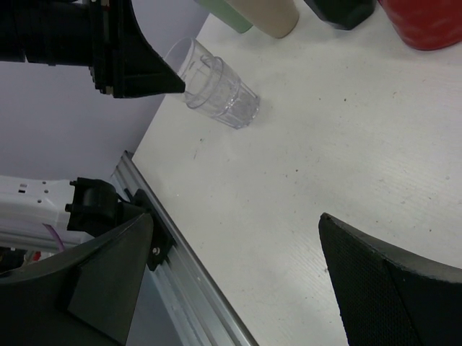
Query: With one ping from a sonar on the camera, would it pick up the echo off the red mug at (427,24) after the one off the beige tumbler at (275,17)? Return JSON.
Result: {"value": "no"}
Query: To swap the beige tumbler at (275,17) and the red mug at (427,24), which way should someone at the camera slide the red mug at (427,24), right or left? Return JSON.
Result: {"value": "left"}
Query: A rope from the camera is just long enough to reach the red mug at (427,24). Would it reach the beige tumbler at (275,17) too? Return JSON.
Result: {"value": "no"}
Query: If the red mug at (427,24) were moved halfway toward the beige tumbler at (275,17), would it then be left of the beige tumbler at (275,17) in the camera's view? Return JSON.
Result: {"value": "no"}
